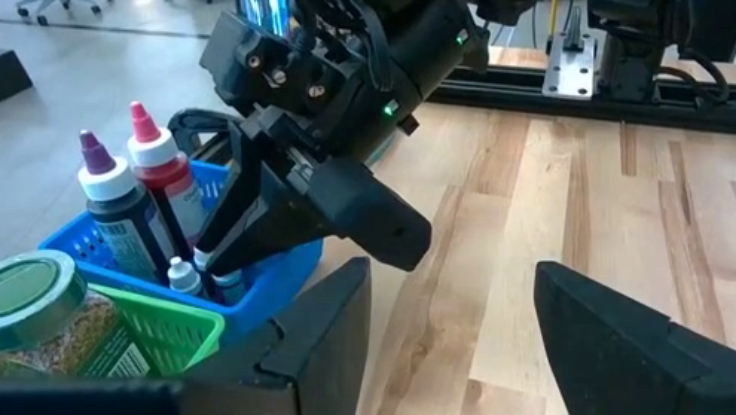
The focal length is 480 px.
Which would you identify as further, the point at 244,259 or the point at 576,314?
the point at 244,259

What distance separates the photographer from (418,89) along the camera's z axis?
25.4cm

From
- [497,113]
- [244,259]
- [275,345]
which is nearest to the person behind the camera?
[275,345]

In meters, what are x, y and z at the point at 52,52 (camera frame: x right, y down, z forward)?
(-2.064, -1.020, 3.305)

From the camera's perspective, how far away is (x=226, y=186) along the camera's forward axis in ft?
0.970

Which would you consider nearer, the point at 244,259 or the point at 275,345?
the point at 275,345

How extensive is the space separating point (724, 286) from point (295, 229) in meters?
0.281

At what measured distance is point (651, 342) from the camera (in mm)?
65

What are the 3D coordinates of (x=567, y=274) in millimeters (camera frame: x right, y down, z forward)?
(40, 13, 93)

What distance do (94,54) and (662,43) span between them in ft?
11.719

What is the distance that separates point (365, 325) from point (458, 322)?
8.73 inches

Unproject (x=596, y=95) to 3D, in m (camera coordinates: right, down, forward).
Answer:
(0.237, -0.116, 0.476)

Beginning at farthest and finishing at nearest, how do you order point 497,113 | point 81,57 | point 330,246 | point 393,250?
1. point 81,57
2. point 497,113
3. point 330,246
4. point 393,250

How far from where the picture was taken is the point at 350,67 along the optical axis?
0.768ft

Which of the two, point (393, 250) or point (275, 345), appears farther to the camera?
point (393, 250)

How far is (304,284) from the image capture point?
34.6 cm

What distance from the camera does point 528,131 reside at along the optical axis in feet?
1.541

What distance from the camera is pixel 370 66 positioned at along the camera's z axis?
22.7 cm

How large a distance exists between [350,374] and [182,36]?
3.702 metres

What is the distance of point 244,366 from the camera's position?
0.206 feet

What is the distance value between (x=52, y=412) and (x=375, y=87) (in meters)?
0.211

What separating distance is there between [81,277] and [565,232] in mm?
307

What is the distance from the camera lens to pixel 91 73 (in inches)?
117.01
